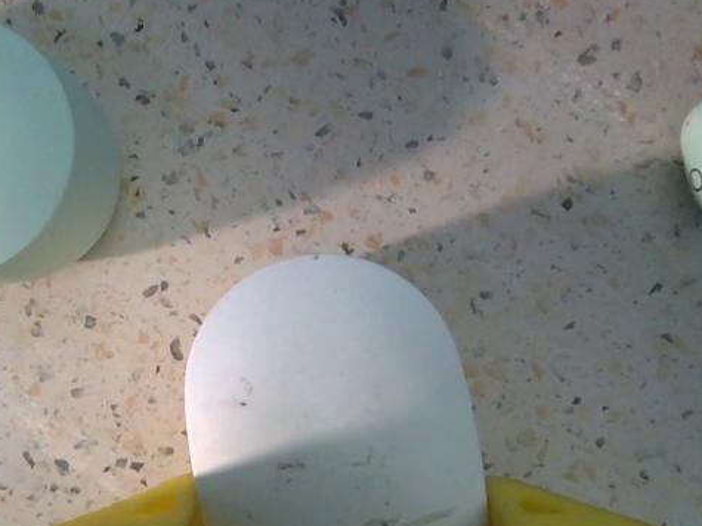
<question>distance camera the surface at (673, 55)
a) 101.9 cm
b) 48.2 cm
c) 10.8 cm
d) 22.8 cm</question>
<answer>c</answer>
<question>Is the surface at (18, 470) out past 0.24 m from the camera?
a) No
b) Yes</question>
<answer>a</answer>
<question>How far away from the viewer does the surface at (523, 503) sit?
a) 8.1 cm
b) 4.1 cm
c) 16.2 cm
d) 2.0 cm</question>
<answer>a</answer>
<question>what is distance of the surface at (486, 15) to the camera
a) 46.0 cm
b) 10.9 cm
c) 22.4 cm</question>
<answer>b</answer>
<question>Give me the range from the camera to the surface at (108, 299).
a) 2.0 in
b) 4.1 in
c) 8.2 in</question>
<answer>b</answer>
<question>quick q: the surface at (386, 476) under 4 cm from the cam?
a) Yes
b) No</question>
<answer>b</answer>
